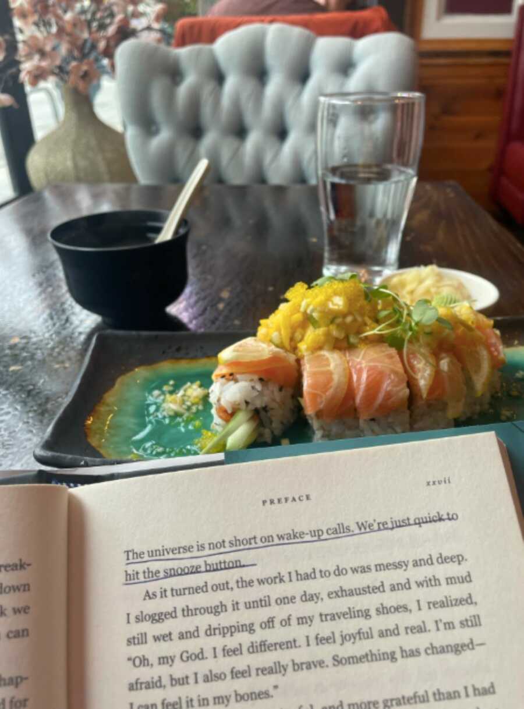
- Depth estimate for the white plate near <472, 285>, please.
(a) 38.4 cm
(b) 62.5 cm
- b
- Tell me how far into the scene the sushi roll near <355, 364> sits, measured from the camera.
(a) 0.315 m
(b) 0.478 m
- b
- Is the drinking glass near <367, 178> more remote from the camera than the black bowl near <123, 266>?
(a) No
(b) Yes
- b
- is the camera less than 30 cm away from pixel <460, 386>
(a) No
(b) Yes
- a
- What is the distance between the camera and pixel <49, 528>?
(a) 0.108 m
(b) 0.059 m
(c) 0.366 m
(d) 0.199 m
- c
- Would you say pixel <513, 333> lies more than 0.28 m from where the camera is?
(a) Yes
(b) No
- a
